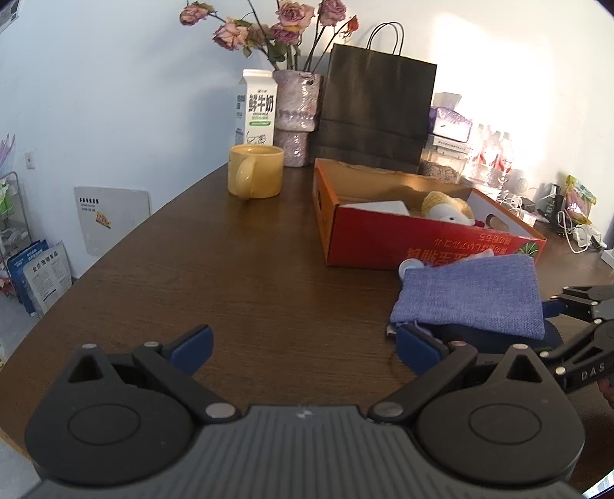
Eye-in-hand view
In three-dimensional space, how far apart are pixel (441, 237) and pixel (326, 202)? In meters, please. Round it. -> About 0.14 m.
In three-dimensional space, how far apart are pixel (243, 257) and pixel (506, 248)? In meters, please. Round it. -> About 0.33 m.
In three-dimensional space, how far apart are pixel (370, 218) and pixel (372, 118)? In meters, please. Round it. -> About 0.44 m.
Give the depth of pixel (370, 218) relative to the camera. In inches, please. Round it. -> About 11 in.
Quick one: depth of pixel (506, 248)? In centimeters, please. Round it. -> About 31 cm.
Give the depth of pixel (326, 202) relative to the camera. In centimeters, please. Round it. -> About 33 cm.
